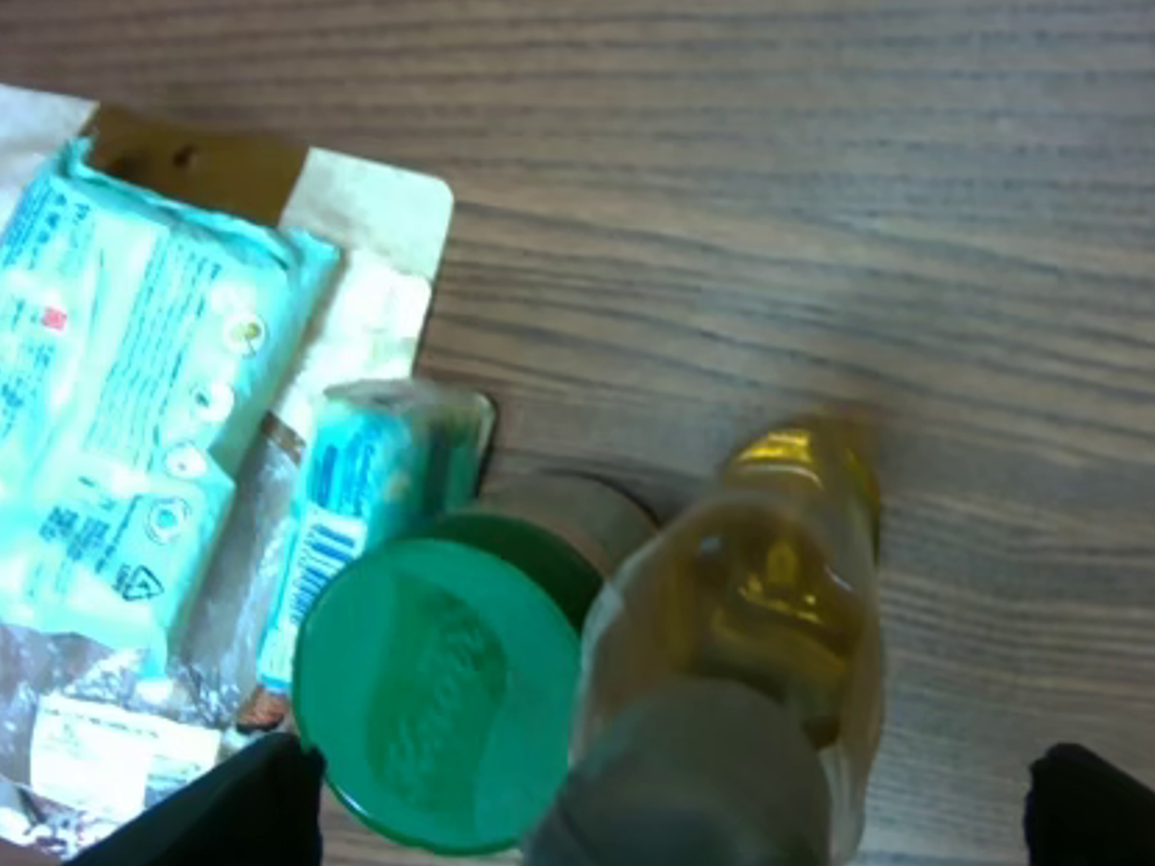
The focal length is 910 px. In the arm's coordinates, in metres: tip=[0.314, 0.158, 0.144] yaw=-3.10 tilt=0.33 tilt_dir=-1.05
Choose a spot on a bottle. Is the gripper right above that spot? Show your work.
Bottle: at (691, 845)
Spot straight below the gripper: (691, 787)
Offset right in the image ≈ 0.002 m
Offset up in the image ≈ 0.001 m
Image right, in the arm's axes = (cos(yaw), sin(yaw)) = (cos(-3.10), sin(-3.10)) = (-0.999, -0.042)
Image up, in the arm's axes = (-sin(yaw), cos(yaw)) = (0.042, -0.999)
Move = offset right · image right + offset up · image up = 0.002 · (-0.999, -0.042) + 0.001 · (0.042, -0.999) = (-0.002, -0.001) m
Target = tip + move = (0.314, 0.158) + (-0.002, -0.001) = (0.312, 0.157) m
Distance to move = √((-0.002)² + (-0.001)²) = 0.002 m
Lined up (within 0.02 m)? 0.002 < 0.02, so yes
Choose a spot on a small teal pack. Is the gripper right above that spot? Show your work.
Small teal pack: at (402, 441)
Spot straight below the gripper: (691, 787)
Offset right in the image ≈ -0.085 m
Offset up in the image ≈ 0.022 m
Image right, in the arm's axes = (cos(yaw), sin(yaw)) = (cos(-3.10), sin(-3.10)) = (-0.999, -0.042)
Image up, in the arm's axes = (-sin(yaw), cos(yaw)) = (0.042, -0.999)
Move = offset right · image right + offset up · image up = -0.085 · (-0.999, -0.042) + 0.022 · (0.042, -0.999) = (0.086, -0.018) m
Target = tip + move = (0.314, 0.158) + (0.086, -0.018) = (0.400, 0.140) m
Distance to move = √(0.086² + (-0.018)²) = 0.088 m
Lined up (within 0.02 m)? 0.088 ≥ 0.02, so no
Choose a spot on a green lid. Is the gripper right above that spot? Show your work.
Green lid: at (438, 644)
Spot straight below the gripper: (691, 787)
Offset right in the image ≈ -0.061 m
Offset up in the image ≈ -0.013 m (measured parallel to the ground, though from here the point appears above the landing spot)
Image right, in the arm's axes = (cos(yaw), sin(yaw)) = (cos(-3.10), sin(-3.10)) = (-0.999, -0.042)
Image up, in the arm's axes = (-sin(yaw), cos(yaw)) = (0.042, -0.999)
Move = offset right · image right + offset up · image up = -0.061 · (-0.999, -0.042) + (-0.013) · (0.042, -0.999) = (0.060, 0.016) m
Target = tip + move = (0.314, 0.158) + (0.060, 0.016) = (0.374, 0.174) m
Distance to move = √(0.060² + 0.016²) = 0.062 m
Lined up (within 0.02 m)? 0.062 ≥ 0.02, so no
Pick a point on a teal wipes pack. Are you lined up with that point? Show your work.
Teal wipes pack: at (129, 332)
Spot straight below the gripper: (691, 787)
Offset right in the image ≈ -0.164 m
Offset up in the image ≈ 0.046 m
Image right, in the arm's axes = (cos(yaw), sin(yaw)) = (cos(-3.10), sin(-3.10)) = (-0.999, -0.042)
Image up, in the arm's axes = (-sin(yaw), cos(yaw)) = (0.042, -0.999)
Move = offset right · image right + offset up · image up = -0.164 · (-0.999, -0.042) + 0.046 · (0.042, -0.999) = (0.166, -0.039) m
Target = tip + move = (0.314, 0.158) + (0.166, -0.039) = (0.480, 0.119) m
Distance to move = √(0.166² + (-0.039)²) = 0.171 m
Lined up (within 0.02 m)? 0.171 ≥ 0.02, so no
